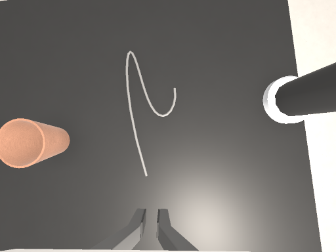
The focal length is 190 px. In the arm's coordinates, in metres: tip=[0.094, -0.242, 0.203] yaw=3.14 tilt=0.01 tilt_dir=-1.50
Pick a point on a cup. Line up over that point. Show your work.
Cup: pixel (29, 142)
Going straight down, the gripper lands at: (161, 164)
Offset right in the picture ≈ -0.230 m
Offset up in the picture ≈ 0.042 m
Picture right, in the arm's axes = (cos(yaw), sin(yaw)) = (cos(3.14), sin(3.14)) = (-1.000, 0.002)
Picture up, in the arm's axes = (-sin(yaw), cos(yaw)) = (-0.002, -1.000)
Move = offset right × picture right + offset up × picture up = -0.230 × (-1.000, 0.002) + 0.042 × (-0.002, -1.000) = (0.230, -0.042) m
Target = tip + move = (0.094, -0.242) + (0.230, -0.042) = (0.324, -0.284) m
Length of the move = √(0.230² + (-0.042)²) = 0.234 m
Lined up already (within 0.02 m)? 0.234 ≥ 0.02, so no
